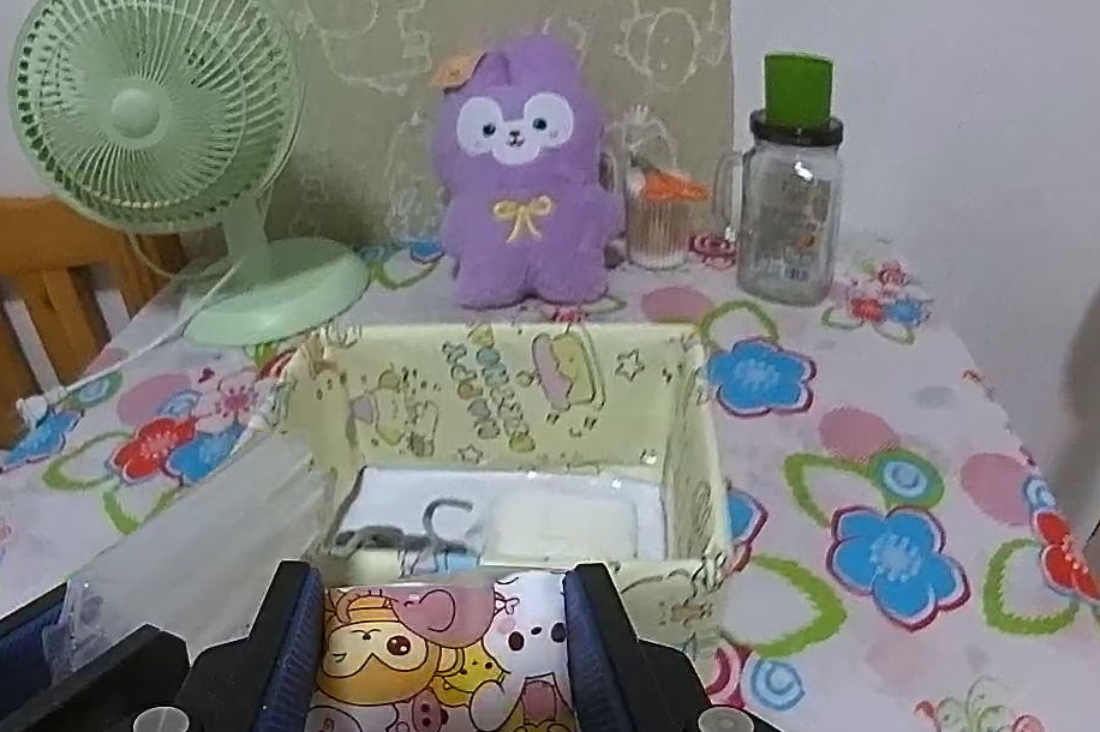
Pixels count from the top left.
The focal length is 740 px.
If a push sent the purple plush sliding toward the green fan, which direction would it head from the camera's viewpoint, right or left? -> left
Which way should the green fan slide to get closer to the centre of the photo, left or right? -> right
